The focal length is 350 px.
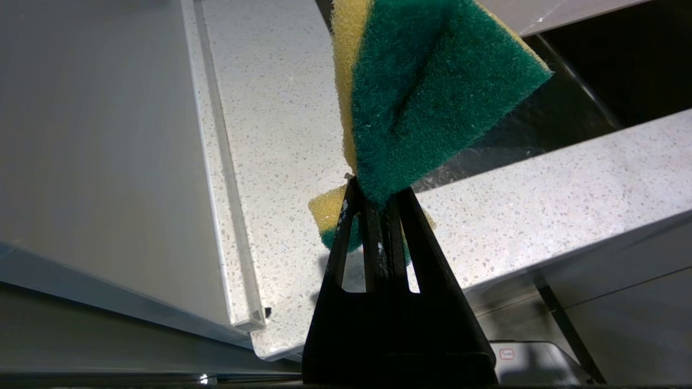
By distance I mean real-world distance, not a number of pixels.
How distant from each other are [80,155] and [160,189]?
2.61 inches

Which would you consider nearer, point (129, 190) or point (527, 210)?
point (129, 190)

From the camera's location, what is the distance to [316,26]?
485 mm

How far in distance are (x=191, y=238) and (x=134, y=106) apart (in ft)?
0.321

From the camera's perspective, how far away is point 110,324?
0.585ft

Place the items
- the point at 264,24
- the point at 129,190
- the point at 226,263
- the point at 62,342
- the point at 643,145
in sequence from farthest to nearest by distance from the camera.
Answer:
the point at 264,24 → the point at 643,145 → the point at 226,263 → the point at 129,190 → the point at 62,342

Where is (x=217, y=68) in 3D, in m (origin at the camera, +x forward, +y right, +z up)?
(0.450, -0.166, 0.169)

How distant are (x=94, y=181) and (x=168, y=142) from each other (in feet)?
0.343

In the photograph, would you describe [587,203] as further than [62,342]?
Yes

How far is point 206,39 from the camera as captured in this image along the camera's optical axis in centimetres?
46.0

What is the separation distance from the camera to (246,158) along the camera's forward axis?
380 mm

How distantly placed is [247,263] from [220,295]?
45mm

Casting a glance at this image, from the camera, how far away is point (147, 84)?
10.40 inches

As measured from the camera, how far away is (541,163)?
36.3 cm

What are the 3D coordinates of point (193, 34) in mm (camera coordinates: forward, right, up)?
(416, -183, 197)

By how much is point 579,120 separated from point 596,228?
13.8cm

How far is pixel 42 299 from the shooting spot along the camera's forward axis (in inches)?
5.79

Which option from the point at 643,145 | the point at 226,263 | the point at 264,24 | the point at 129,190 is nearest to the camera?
the point at 129,190

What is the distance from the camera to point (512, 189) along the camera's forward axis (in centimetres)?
35.0

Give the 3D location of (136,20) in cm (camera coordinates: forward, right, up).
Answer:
(28.4, -17.1, 14.7)

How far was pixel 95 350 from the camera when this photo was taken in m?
0.166

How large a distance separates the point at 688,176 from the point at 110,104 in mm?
503

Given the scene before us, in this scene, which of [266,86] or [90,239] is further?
[266,86]
